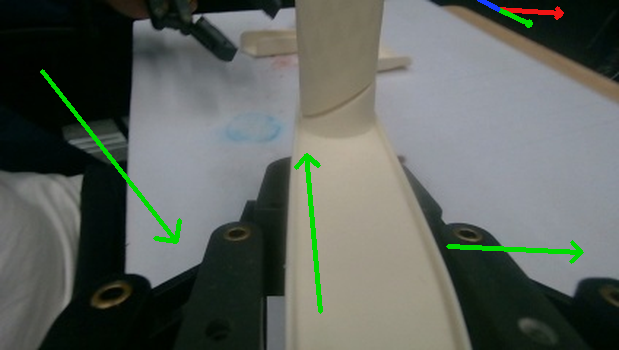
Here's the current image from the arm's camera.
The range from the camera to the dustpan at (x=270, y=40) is 0.382 meters.
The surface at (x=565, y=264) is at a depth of 0.203 meters.
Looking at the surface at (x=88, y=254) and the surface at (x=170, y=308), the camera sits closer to the surface at (x=170, y=308).
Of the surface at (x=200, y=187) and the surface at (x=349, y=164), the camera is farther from the surface at (x=200, y=187).
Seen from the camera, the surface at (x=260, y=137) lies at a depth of 0.280 meters.
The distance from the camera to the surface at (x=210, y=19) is 0.471 meters.
